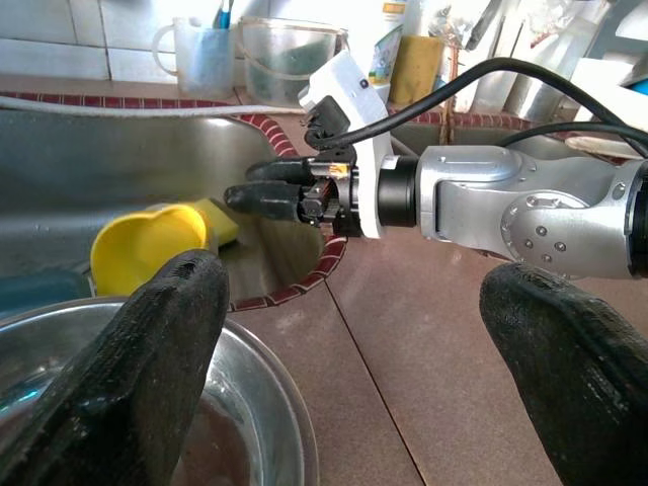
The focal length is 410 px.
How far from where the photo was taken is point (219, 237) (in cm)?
48.6

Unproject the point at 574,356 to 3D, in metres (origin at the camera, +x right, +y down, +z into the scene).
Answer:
(0.042, 0.020, 0.069)

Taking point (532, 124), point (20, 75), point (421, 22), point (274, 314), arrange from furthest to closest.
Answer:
point (532, 124) → point (421, 22) → point (20, 75) → point (274, 314)

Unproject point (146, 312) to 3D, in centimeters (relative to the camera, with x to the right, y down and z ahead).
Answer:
(-3.2, 1.2, 7.0)

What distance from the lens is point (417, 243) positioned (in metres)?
0.303

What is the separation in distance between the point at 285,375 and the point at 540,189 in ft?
0.511

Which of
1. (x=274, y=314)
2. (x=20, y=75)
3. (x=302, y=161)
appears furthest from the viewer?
(x=20, y=75)

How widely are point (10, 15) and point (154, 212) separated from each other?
287mm

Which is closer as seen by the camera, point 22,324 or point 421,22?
point 22,324

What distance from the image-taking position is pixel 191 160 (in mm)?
489

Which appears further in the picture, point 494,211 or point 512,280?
point 494,211

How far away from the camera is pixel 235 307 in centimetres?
22.6

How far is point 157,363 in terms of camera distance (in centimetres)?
6.5

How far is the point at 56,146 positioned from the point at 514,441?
49.1 centimetres

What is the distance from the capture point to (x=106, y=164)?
18.07 inches

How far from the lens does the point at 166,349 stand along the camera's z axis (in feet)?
0.223

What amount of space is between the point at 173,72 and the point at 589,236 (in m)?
0.464

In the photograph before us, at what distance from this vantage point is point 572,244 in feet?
0.652

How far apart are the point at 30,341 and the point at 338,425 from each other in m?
0.132

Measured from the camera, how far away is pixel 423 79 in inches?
24.09

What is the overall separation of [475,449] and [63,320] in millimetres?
187

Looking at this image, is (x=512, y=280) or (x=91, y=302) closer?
(x=512, y=280)

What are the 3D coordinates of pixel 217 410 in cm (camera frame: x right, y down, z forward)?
(-4.7, 7.1, 16.9)
